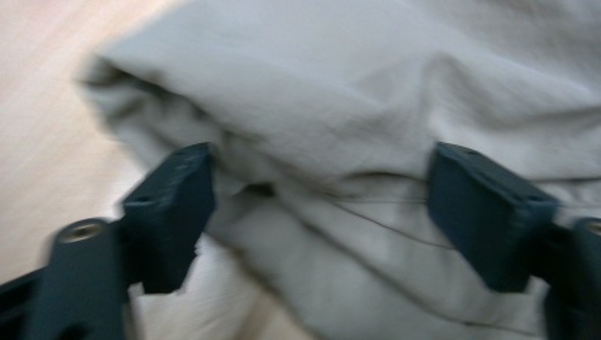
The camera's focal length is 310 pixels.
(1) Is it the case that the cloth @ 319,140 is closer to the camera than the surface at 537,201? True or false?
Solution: false
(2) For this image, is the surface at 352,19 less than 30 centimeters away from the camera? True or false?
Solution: true
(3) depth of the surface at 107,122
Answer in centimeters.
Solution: 11.9 centimeters
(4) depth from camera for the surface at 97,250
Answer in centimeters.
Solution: 6.1 centimeters
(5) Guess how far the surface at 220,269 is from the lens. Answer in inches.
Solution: 4.2 inches
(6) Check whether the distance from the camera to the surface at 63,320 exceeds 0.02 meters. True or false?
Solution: true
